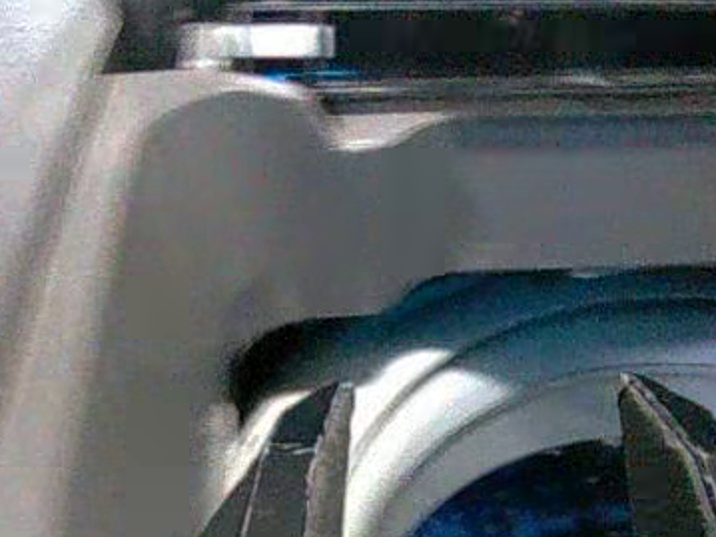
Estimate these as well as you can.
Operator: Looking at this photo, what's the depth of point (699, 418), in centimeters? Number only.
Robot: 9
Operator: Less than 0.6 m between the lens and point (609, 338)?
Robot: yes
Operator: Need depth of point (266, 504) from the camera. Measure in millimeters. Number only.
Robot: 81
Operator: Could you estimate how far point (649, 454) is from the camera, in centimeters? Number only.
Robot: 9
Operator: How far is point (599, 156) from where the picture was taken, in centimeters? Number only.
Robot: 28
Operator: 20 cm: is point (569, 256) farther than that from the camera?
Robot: yes
